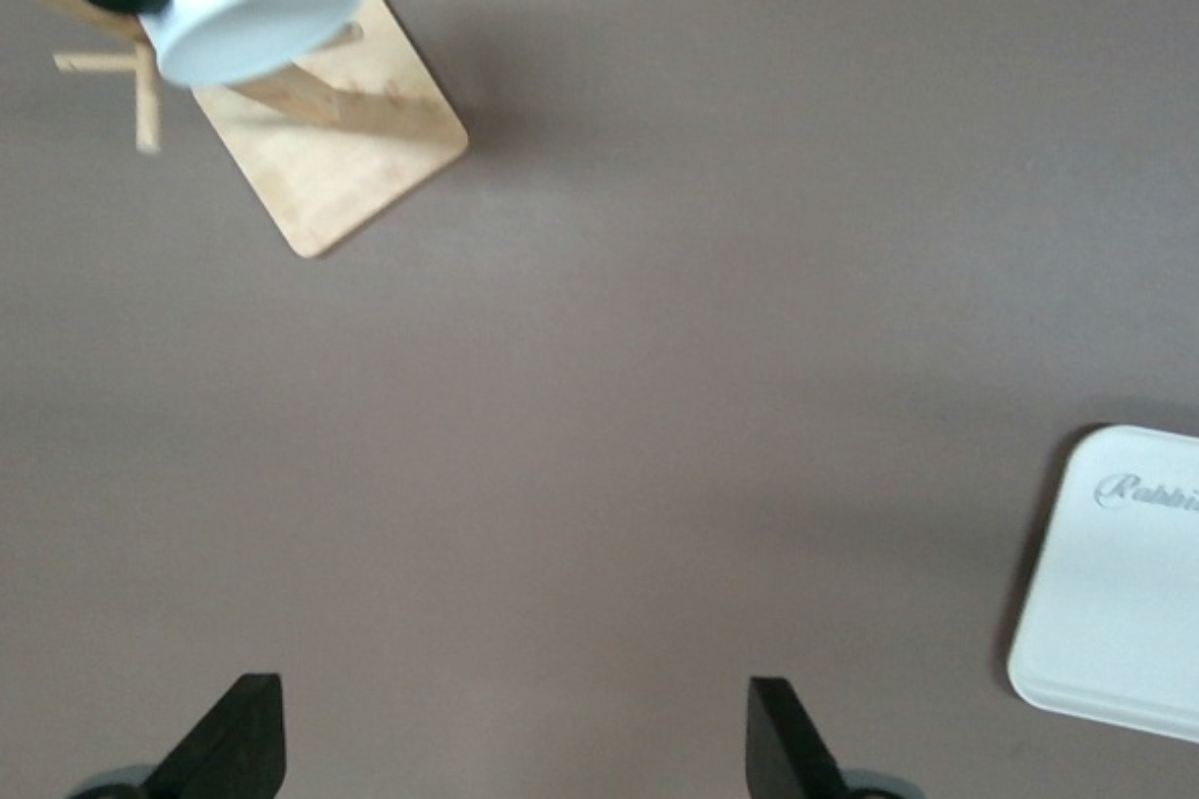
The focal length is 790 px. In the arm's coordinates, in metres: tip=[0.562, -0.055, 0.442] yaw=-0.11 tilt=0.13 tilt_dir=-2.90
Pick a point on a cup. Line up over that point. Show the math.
Cup: at (230, 1)
Spot straight below the gripper: (625, 423)
Offset right in the picture ≈ -0.136 m
Offset up in the picture ≈ 0.208 m
Picture right, in the arm's axes = (cos(yaw), sin(yaw)) = (cos(-0.11), sin(-0.11)) = (0.994, -0.110)
Picture up, in the arm's axes = (-sin(yaw), cos(yaw)) = (0.110, 0.994)
Move = offset right × picture right + offset up × picture up = -0.136 × (0.994, -0.110) + 0.208 × (0.110, 0.994) = (-0.112, 0.222) m
New position = tip + move = (0.562, -0.055) + (-0.112, 0.222) = (0.450, 0.167) m
Length of the move = √((-0.112)² + 0.222²) = 0.249 m
Lined up to begin with (within 0.02 m)? 0.249 ≥ 0.02, so no
